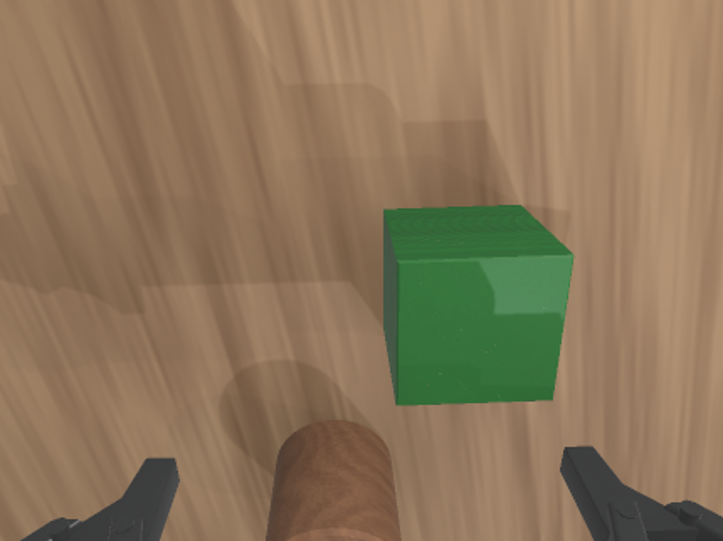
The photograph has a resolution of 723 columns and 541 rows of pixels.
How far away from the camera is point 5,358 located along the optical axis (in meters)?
0.19

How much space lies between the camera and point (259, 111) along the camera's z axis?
0.531 feet

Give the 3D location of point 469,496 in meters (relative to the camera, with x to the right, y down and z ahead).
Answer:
(0.045, 0.093, 0.227)

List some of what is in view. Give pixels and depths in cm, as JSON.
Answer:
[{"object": "cube", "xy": [473, 304], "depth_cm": 14.1}, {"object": "cylinder", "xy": [333, 509], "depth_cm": 16.8}]

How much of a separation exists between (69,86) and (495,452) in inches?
7.71

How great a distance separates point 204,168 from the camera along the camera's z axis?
168 mm

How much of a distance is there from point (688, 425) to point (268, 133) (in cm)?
19.3

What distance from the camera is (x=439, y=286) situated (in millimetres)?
138

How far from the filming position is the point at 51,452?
0.21 meters

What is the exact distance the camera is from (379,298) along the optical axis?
0.618ft

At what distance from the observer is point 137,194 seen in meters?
0.17

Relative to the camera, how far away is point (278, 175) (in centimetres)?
17.0

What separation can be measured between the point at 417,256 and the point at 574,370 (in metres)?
0.10

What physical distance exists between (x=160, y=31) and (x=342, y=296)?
9.8 cm

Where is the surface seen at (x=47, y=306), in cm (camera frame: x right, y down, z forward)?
(-10.7, 1.2, 18.4)
